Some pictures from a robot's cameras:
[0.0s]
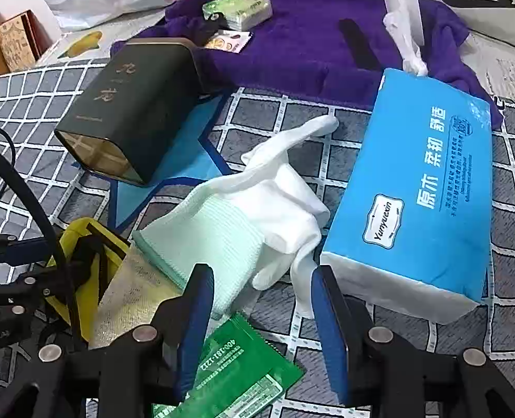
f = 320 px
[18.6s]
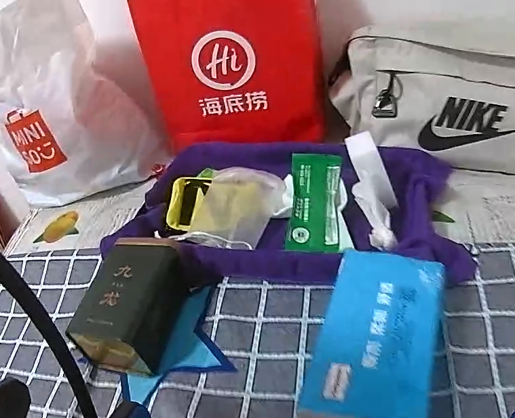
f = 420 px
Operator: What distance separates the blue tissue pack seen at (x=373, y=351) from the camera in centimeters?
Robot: 27 cm
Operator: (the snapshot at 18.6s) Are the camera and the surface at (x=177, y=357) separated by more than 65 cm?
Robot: No
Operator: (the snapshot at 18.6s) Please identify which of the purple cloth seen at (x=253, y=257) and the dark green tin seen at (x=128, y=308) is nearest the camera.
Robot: The dark green tin
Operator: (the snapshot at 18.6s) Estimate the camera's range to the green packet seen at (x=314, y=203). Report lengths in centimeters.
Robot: 45 cm
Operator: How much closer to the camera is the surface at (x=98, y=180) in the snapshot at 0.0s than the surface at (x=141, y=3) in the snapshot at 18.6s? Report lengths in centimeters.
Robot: 24 cm
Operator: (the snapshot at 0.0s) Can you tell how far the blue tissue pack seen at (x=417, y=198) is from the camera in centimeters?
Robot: 15 cm
